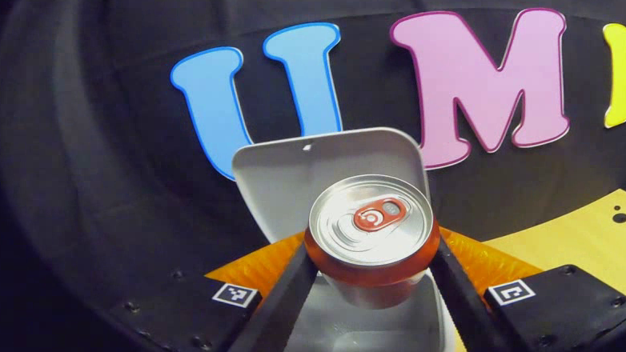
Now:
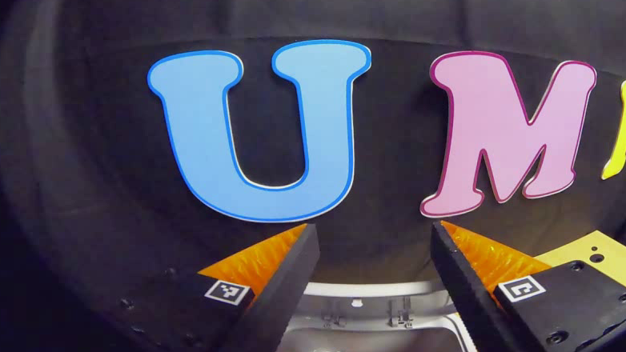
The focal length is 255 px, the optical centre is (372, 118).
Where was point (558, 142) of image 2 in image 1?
[537, 86]
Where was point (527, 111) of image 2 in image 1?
[493, 59]
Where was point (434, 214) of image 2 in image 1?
[424, 167]
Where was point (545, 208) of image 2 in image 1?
[547, 162]
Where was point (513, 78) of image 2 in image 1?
[471, 30]
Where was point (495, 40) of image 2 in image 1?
[448, 0]
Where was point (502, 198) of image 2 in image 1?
[490, 148]
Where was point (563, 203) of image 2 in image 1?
[568, 157]
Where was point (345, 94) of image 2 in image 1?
[323, 65]
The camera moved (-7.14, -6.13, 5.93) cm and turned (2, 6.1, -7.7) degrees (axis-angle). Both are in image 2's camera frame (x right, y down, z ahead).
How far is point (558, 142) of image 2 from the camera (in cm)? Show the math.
Match in image 1: (537, 86)
Lens distortion: too large to triangulate
Depth by eye ≈ 38.5 cm
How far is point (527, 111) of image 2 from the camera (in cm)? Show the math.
Match in image 1: (493, 59)
Lens distortion: too large to triangulate
Depth by eye ≈ 36.7 cm
